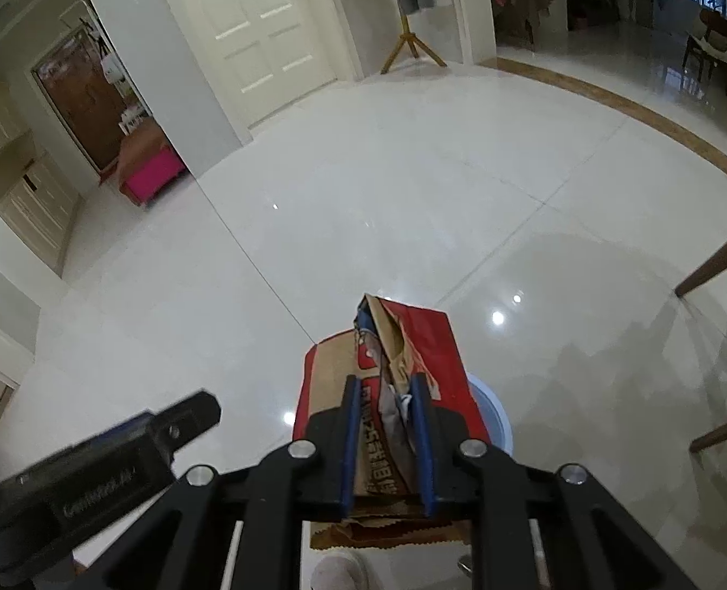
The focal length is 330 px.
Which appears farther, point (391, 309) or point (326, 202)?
point (326, 202)

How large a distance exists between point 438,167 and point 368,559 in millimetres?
1167

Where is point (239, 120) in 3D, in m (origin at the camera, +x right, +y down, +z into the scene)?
(-0.707, -0.974, 1.603)

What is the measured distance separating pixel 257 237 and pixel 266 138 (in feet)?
2.75

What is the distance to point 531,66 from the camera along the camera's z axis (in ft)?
5.08

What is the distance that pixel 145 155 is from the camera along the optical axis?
1.47 meters

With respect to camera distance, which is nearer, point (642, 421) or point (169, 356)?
point (642, 421)

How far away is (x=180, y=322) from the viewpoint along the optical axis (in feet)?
3.32

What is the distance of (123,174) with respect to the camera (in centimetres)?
144.3

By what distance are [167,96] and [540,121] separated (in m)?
1.78

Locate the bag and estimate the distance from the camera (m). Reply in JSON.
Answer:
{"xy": [407, 373], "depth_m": 0.127}

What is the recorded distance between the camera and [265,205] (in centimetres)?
123.8

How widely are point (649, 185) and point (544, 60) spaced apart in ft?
4.66

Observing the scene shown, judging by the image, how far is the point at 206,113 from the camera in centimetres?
145.9

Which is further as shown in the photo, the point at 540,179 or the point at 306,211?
the point at 306,211

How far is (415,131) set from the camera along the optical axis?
1288 millimetres

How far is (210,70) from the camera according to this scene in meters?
1.32

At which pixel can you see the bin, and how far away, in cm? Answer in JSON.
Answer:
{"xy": [494, 416], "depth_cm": 39.8}

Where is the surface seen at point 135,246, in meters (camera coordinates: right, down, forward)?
(-1.196, -0.258, 1.442)
